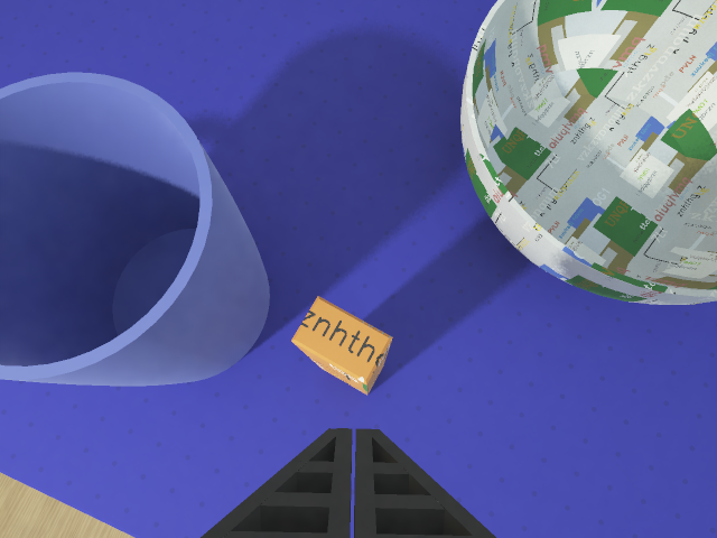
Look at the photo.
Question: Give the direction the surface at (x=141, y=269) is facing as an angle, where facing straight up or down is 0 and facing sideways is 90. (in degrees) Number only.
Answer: 0

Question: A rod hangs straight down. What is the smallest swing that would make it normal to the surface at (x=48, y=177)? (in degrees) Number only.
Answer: 88

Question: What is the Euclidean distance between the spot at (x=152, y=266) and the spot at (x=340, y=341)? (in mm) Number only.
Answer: 141

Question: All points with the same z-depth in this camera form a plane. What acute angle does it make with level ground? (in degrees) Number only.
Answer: 16

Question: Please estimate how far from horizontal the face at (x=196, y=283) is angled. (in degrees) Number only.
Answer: 90

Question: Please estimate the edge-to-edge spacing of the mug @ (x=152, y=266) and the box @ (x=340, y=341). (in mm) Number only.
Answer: 28

